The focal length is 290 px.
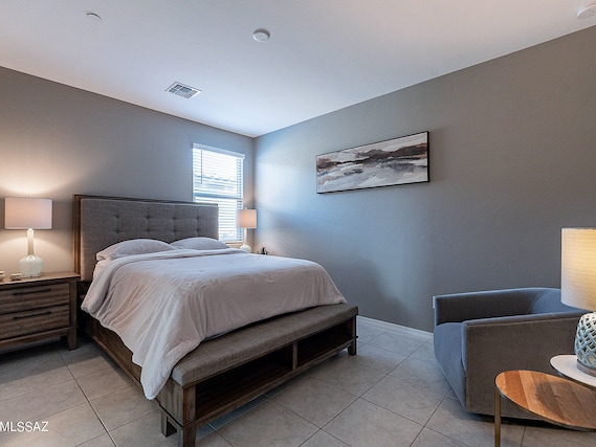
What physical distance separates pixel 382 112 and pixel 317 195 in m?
1.29

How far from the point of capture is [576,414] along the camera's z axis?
3.81 feet

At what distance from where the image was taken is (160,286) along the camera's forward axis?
1881 mm

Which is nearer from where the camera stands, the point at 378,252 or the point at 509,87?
the point at 509,87

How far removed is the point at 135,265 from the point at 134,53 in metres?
1.82

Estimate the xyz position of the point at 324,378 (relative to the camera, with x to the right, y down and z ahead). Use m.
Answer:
(0.20, 1.19, 2.21)

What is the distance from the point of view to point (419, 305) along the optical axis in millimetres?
3037

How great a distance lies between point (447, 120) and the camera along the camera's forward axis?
113 inches

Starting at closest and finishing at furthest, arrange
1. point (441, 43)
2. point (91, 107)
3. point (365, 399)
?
point (365, 399)
point (441, 43)
point (91, 107)

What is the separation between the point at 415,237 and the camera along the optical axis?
3074 mm

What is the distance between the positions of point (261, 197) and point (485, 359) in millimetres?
3681

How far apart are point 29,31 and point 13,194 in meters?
1.45

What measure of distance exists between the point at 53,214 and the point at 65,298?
0.94 metres

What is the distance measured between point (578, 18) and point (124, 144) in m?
4.33

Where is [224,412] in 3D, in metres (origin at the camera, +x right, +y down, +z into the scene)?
(-0.42, 1.07, 1.62)

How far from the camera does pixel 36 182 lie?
9.18ft

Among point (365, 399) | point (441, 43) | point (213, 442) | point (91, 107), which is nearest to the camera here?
point (213, 442)

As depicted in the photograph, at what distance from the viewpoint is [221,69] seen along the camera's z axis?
8.95 ft

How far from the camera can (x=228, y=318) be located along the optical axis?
1870 mm

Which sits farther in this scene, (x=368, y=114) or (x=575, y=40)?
(x=368, y=114)

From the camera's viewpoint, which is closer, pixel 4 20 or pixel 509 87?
pixel 4 20

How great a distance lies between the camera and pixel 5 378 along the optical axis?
2.13 metres

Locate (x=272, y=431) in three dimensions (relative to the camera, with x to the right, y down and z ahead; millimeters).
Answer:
(-145, 1184, 1631)
